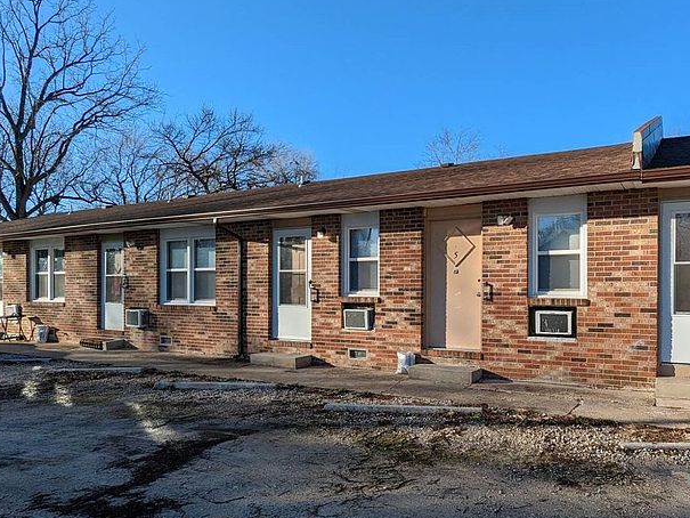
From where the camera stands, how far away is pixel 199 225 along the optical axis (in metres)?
12.7

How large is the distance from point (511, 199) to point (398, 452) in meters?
4.85

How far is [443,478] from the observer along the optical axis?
4.33 meters

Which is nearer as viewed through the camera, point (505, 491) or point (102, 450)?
point (505, 491)

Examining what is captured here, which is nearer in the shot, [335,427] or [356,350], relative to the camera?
[335,427]

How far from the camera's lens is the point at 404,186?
34.7 ft

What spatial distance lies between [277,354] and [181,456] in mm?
5752

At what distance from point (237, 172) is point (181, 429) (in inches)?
1118

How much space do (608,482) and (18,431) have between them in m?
5.78

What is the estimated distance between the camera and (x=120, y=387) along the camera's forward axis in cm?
891

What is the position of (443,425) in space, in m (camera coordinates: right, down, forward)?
(1.04, 1.75, 5.98)

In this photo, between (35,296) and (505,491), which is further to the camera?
(35,296)

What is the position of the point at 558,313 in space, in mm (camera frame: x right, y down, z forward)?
(3069, 779, 8044)

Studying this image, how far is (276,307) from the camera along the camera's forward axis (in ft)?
37.4

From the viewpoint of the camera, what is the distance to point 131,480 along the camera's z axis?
4.58m

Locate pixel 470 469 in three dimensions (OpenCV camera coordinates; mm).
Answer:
(1014, 1696, 4525)

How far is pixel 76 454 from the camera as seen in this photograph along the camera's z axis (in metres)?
5.38

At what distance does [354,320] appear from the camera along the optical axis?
1019 centimetres

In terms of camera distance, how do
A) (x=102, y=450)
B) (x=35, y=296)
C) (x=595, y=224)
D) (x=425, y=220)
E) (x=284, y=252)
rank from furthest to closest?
(x=35, y=296)
(x=284, y=252)
(x=425, y=220)
(x=595, y=224)
(x=102, y=450)

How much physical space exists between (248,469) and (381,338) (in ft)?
17.5

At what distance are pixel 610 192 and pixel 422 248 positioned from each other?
122 inches

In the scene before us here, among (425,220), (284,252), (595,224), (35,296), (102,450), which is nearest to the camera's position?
(102,450)

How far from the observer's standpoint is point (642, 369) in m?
7.35
